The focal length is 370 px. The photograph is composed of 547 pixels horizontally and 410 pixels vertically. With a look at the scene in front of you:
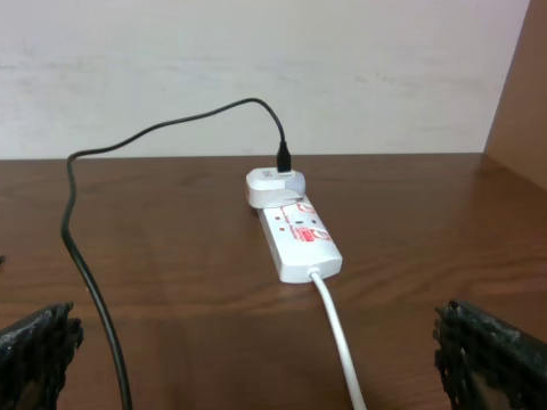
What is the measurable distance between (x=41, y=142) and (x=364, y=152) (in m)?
0.537

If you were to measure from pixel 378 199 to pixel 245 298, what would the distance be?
0.260 m

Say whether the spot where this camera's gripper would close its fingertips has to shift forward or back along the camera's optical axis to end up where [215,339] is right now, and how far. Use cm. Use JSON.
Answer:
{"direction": "forward", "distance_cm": 19.7}

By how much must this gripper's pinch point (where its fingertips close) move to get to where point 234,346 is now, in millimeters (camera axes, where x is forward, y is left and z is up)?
(193, 24, -77)

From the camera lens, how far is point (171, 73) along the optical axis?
1.772 ft

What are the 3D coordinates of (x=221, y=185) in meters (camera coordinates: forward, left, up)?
(0.521, 0.074, 0.028)

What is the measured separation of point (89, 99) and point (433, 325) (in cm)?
52.9

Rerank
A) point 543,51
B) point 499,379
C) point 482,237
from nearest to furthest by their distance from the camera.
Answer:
1. point 499,379
2. point 482,237
3. point 543,51

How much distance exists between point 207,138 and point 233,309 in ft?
1.157

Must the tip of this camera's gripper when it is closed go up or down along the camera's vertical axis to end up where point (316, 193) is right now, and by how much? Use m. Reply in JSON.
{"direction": "up", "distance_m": 0.051}

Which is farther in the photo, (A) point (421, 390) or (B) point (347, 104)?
(B) point (347, 104)

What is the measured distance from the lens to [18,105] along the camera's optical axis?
51.4 centimetres

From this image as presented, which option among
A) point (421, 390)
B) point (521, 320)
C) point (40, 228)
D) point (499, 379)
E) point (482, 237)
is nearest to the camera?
point (499, 379)

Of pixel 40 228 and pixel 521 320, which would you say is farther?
pixel 40 228

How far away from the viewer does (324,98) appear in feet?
2.007

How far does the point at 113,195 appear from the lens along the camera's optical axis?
1.568 ft

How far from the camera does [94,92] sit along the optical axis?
0.529 meters

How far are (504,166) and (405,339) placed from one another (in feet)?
1.517

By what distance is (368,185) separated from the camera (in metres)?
0.547

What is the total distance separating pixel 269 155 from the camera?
624 millimetres

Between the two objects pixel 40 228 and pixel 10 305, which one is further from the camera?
pixel 40 228

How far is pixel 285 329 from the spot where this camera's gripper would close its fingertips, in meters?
0.223

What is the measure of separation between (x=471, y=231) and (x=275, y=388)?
0.320m

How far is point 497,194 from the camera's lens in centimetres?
54.5

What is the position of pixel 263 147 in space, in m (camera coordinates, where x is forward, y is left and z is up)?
(0.632, 0.018, 0.098)

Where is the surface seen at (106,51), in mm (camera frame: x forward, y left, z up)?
(507, 238, 218)

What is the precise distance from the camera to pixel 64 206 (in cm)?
44.8
